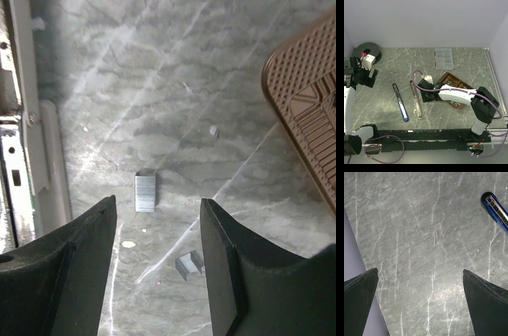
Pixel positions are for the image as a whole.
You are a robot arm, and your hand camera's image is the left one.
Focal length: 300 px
(1) What's the actual width across the short silver-grey metal staple strip located at (146, 192)?
Solution: Around 1.4 cm across.
